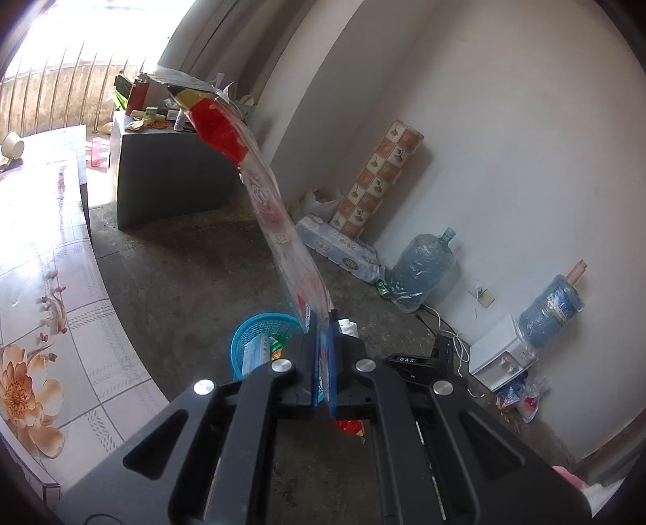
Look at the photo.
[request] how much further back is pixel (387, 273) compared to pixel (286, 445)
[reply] approximately 33.7 inches
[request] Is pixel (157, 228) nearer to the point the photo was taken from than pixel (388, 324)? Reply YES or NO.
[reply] YES
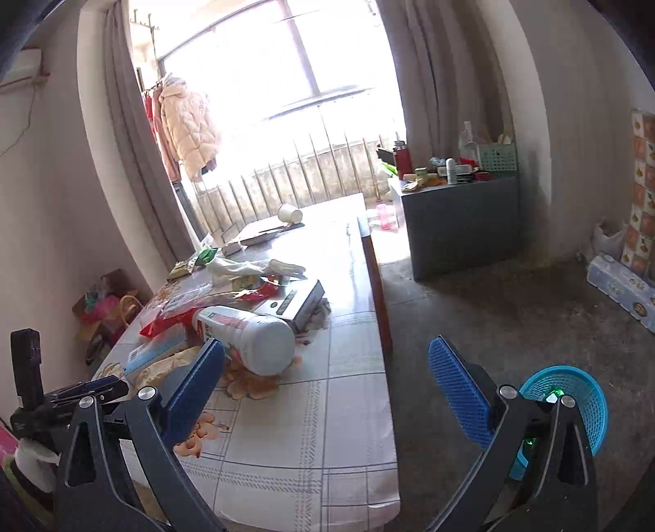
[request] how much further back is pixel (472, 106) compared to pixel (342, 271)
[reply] approximately 17.7 inches
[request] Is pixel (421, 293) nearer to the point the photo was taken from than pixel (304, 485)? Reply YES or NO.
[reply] NO
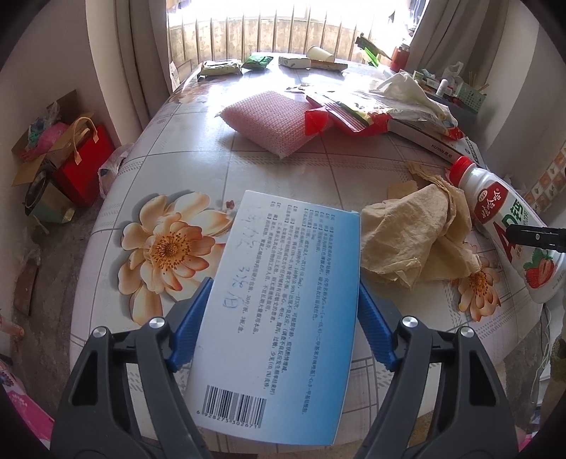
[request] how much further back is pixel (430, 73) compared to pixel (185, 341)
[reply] approximately 30.0 inches
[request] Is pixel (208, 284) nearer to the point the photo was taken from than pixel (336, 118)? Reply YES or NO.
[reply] YES
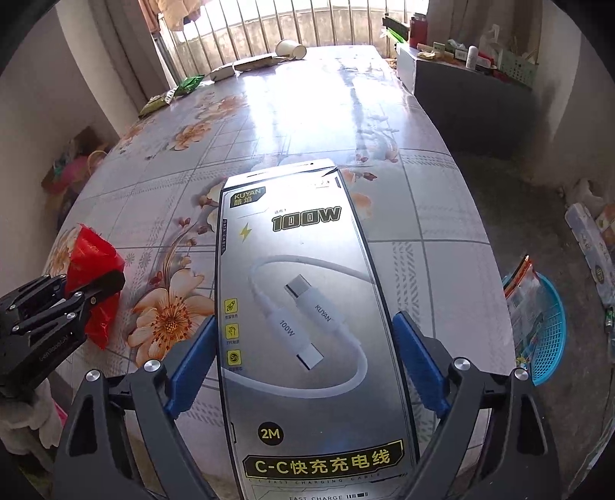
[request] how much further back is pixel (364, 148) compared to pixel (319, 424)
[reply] approximately 4.6 inches
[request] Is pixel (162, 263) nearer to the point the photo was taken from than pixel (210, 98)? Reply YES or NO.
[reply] YES
